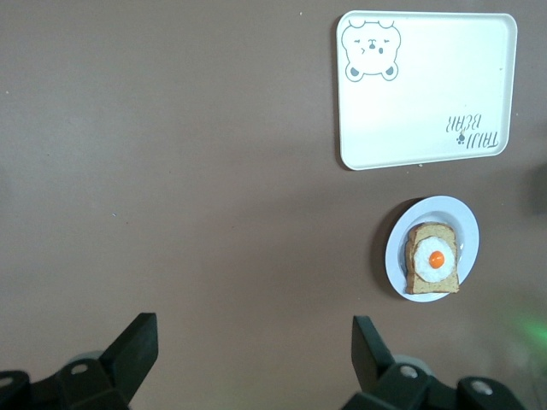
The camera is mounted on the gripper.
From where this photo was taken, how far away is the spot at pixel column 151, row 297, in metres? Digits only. 0.561
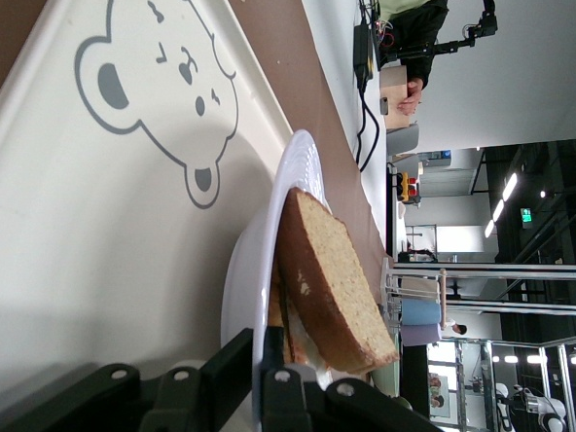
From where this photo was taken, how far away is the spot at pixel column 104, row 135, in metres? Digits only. 0.140
